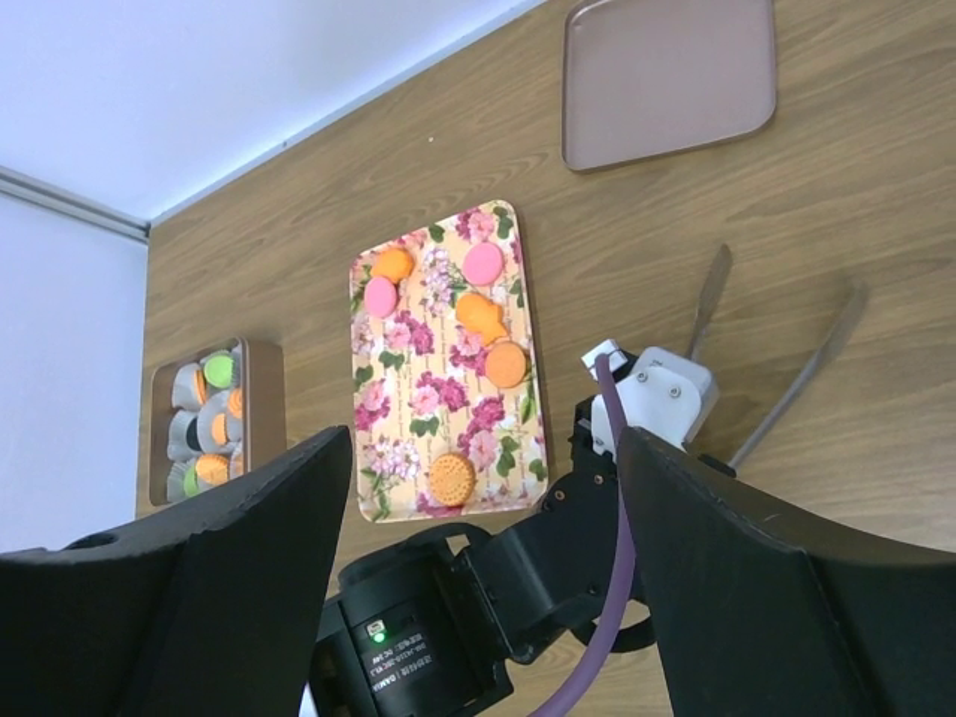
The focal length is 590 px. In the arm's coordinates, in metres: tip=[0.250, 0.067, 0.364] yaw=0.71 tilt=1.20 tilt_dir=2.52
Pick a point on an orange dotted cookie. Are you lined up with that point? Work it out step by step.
Orange dotted cookie: pixel (453, 471)
Where the gripper would land if lowered vertically: (725, 478)
Error right in the picture ~ -0.236 m
Error up in the picture ~ 0.014 m
Picture right, in the arm's axes = (cos(yaw), sin(yaw)) = (cos(0.71), sin(0.71)) = (0.758, 0.652)
Picture up, in the arm's axes = (-sin(yaw), cos(yaw)) = (-0.652, 0.758)
Move = error right * picture right + error up * picture up = -0.236 * (0.758, 0.652) + 0.014 * (-0.652, 0.758) = (-0.188, -0.143) m
New position = tip + move = (0.250, 0.067) + (-0.188, -0.143) = (0.062, -0.076) m
Distance to move = sqrt((-0.188)**2 + (-0.143)**2) = 0.236 m
Lined up (within 0.02 m)? 0.236 >= 0.02, so no
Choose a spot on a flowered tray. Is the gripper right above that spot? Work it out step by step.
Flowered tray: pixel (426, 402)
Where the gripper would land if lowered vertically: (725, 478)
Error right in the picture ~ -0.274 m
Error up in the picture ~ 0.084 m
Picture right, in the arm's axes = (cos(yaw), sin(yaw)) = (cos(0.71), sin(0.71)) = (0.758, 0.652)
Picture up, in the arm's axes = (-sin(yaw), cos(yaw)) = (-0.652, 0.758)
Move = error right * picture right + error up * picture up = -0.274 * (0.758, 0.652) + 0.084 * (-0.652, 0.758) = (-0.262, -0.115) m
New position = tip + move = (0.250, 0.067) + (-0.262, -0.115) = (-0.012, -0.048) m
Distance to move = sqrt((-0.262)**2 + (-0.115)**2) = 0.286 m
Lined up (within 0.02 m)? 0.286 >= 0.02, so no
